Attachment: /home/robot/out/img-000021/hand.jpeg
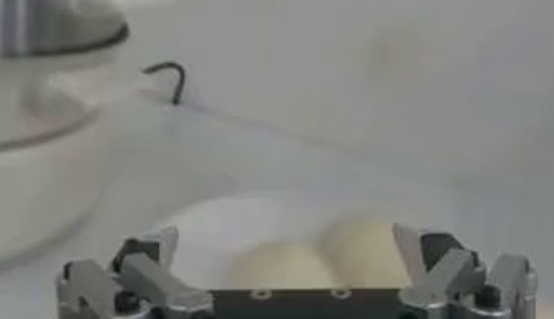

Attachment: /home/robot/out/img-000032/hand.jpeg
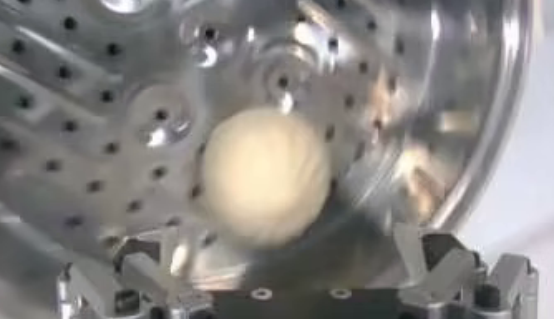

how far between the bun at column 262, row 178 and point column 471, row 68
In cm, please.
About 13.1 cm.
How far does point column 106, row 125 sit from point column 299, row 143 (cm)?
About 10.4 cm.
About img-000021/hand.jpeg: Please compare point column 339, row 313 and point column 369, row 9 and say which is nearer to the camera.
Point column 339, row 313.
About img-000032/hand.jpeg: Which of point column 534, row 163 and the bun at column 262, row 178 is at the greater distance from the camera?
Point column 534, row 163.
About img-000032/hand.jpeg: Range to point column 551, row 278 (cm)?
About 57.5 cm.
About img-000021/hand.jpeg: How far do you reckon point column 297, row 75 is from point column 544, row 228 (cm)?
About 33.8 cm.
